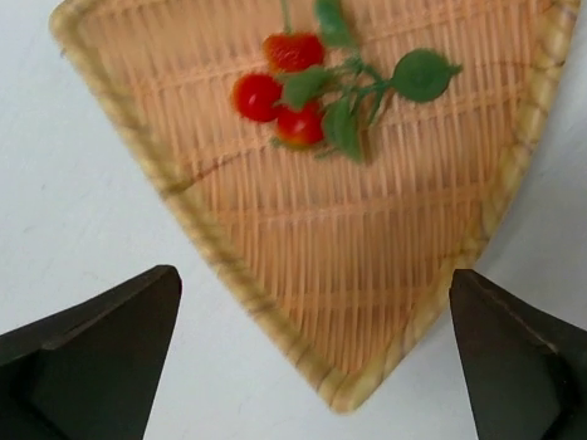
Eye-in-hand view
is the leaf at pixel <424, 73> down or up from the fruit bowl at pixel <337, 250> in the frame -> up
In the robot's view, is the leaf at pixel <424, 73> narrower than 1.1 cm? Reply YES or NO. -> NO
